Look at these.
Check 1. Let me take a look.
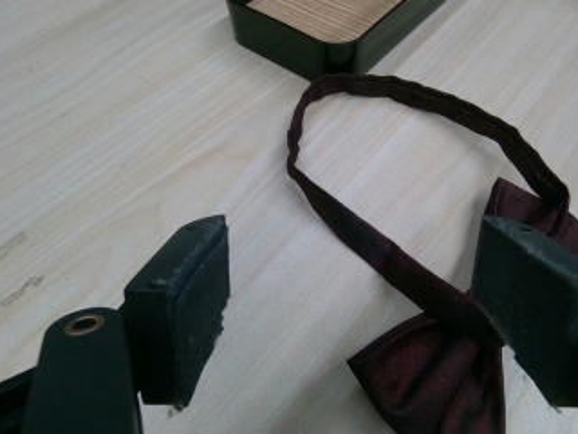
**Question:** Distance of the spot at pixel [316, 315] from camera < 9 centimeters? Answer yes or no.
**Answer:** No

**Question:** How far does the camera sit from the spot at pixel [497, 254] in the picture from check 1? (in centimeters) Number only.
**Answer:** 8.8

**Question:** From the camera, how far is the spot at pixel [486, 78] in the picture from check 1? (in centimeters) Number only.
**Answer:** 23.1

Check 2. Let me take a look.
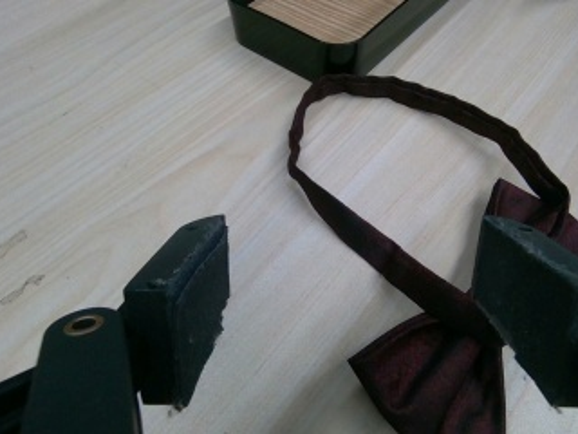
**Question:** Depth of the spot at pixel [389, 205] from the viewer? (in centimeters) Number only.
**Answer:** 18.8

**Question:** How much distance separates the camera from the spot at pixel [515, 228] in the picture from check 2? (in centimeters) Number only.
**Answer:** 8.5

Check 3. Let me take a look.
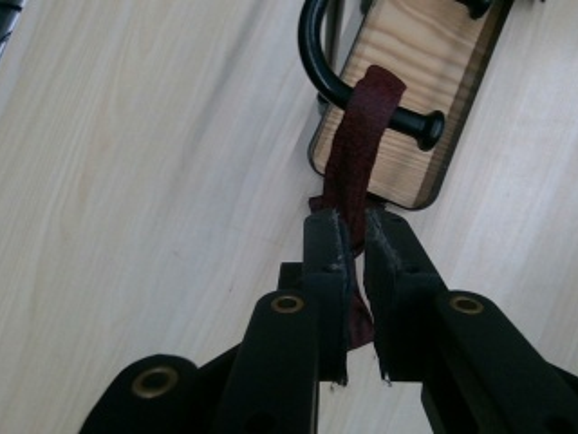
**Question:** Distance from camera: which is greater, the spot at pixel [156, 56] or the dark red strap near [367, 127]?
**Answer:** spot at pixel [156, 56]

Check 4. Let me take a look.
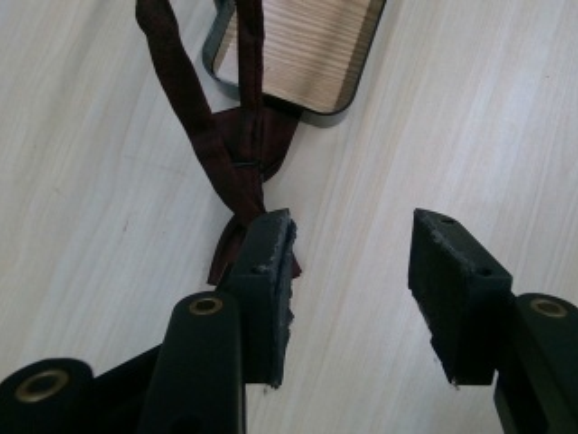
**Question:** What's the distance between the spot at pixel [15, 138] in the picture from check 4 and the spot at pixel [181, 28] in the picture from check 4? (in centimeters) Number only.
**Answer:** 13.6

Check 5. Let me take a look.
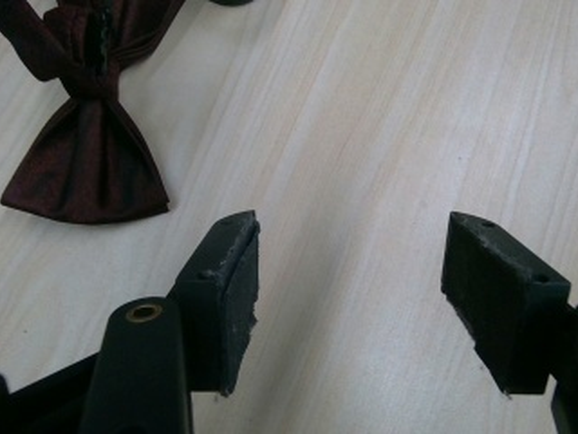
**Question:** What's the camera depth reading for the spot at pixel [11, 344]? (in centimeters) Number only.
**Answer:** 16.4

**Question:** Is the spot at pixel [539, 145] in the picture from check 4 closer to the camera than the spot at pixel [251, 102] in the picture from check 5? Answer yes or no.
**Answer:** No

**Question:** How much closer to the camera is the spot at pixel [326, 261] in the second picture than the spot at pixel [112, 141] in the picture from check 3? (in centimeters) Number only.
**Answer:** 15.6

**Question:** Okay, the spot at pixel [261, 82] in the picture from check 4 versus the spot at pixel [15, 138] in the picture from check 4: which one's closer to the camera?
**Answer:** spot at pixel [261, 82] in the picture from check 4

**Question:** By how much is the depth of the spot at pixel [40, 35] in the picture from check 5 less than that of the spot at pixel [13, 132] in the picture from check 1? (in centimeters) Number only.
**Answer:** 10.1

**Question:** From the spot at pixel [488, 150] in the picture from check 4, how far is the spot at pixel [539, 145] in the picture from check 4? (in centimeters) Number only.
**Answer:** 3.7

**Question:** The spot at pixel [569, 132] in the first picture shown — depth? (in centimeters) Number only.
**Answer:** 20.5

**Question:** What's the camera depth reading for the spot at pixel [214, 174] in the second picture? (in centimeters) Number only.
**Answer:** 20.4

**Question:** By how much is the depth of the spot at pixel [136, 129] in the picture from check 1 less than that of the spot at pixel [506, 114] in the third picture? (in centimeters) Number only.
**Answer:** 7.3

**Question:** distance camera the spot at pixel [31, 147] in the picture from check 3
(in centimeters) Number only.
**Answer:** 33.9

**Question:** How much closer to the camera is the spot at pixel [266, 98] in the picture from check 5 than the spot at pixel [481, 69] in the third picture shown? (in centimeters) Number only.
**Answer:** 10.8

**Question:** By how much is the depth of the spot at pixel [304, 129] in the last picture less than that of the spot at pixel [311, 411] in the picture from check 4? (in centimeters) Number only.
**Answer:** 7.8

